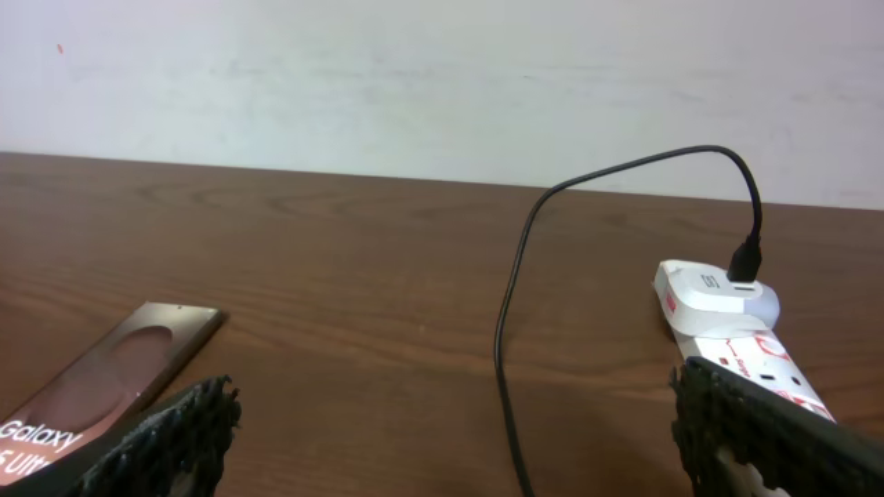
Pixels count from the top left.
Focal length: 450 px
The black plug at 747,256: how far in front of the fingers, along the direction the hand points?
20.8 cm along the approach axis.
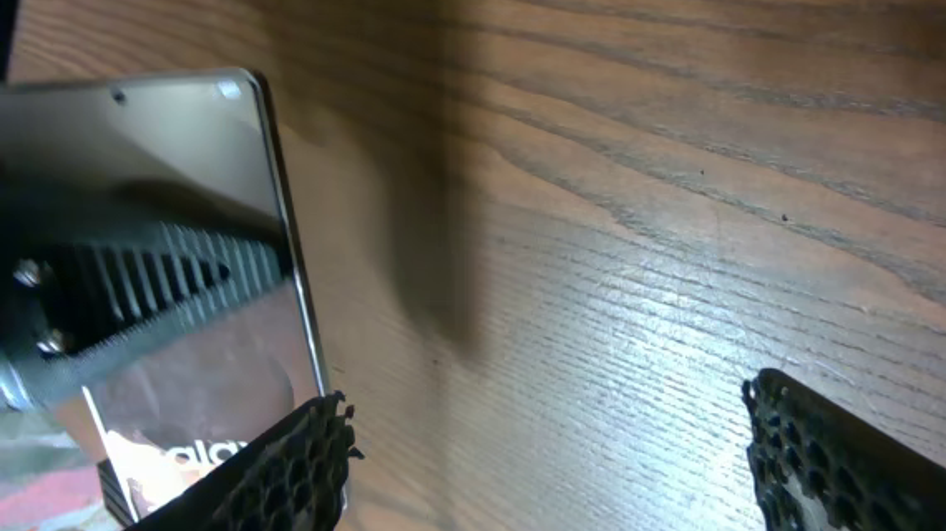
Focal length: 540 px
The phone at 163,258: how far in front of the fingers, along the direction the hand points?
6.1 cm along the approach axis.
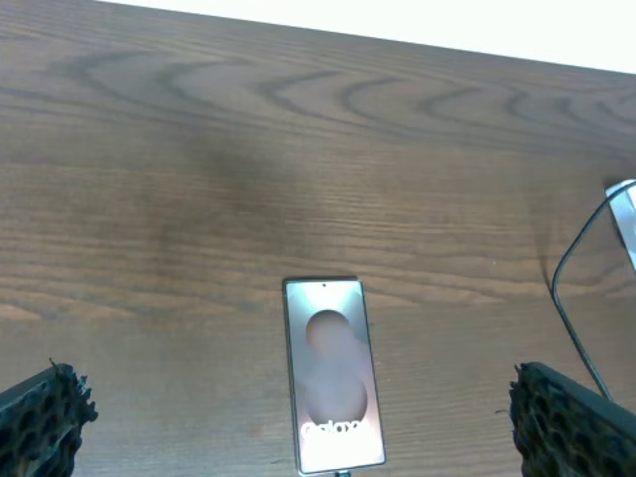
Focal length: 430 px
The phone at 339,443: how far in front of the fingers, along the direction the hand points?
17.6 cm along the approach axis.
